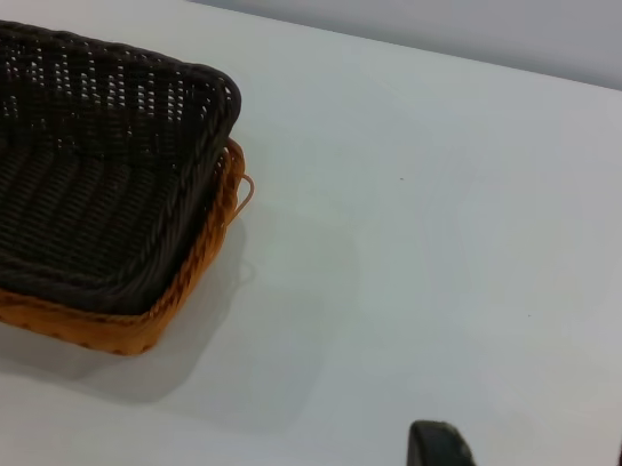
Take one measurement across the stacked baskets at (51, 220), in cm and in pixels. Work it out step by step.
Actual span ≈ 23.2 cm
Endpoints: (28, 329), (92, 39)
Span in pixels = √((92 - 28)² + (329 - 39)²) = 297 px
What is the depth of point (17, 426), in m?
0.492
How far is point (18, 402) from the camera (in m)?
0.503
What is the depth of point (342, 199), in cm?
63.0
